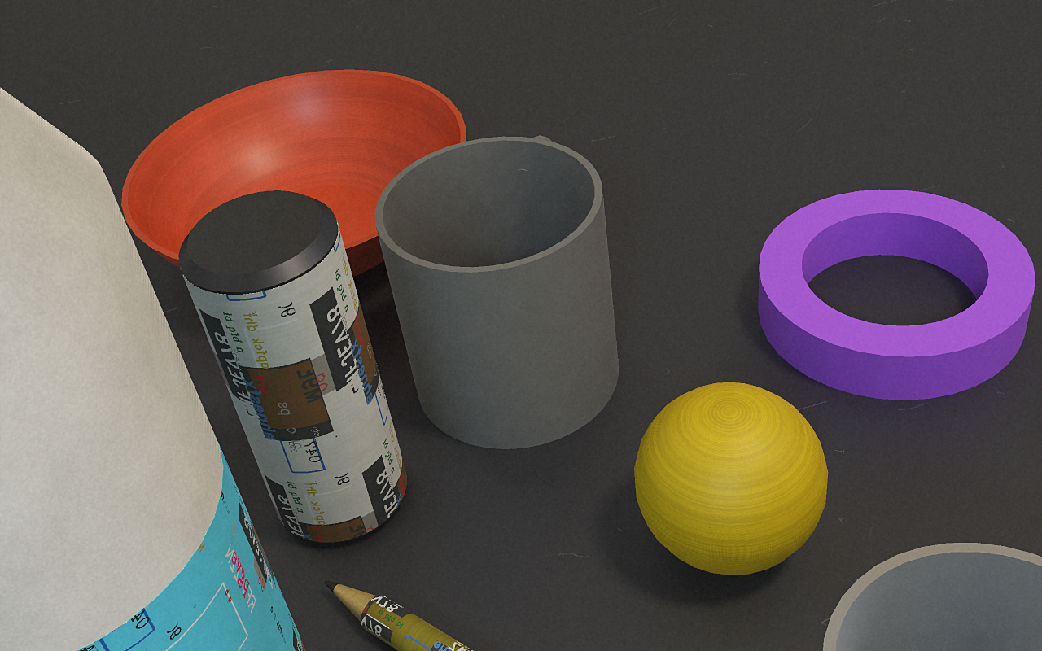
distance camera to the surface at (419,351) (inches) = 18.6
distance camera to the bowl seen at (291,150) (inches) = 25.6
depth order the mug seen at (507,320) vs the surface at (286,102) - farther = surface at (286,102)
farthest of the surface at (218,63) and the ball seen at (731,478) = surface at (218,63)
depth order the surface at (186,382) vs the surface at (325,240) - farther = surface at (325,240)
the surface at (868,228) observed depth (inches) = 21.3
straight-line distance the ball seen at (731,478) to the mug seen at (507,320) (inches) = 4.1
